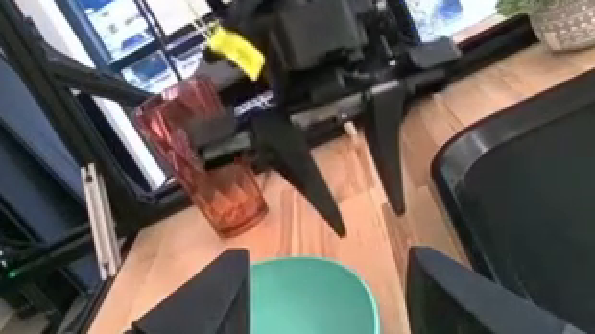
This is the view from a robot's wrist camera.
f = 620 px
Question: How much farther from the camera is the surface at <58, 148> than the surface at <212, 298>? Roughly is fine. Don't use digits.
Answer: Three hundred twenty-seven centimetres.

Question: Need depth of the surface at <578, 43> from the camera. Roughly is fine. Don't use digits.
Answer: Sixty-three centimetres.

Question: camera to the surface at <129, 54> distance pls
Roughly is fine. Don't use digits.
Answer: Three hundred sixty-one centimetres.

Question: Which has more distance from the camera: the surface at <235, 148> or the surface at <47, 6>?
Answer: The surface at <47, 6>.

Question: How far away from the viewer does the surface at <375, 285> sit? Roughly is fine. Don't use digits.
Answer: Forty-five centimetres.

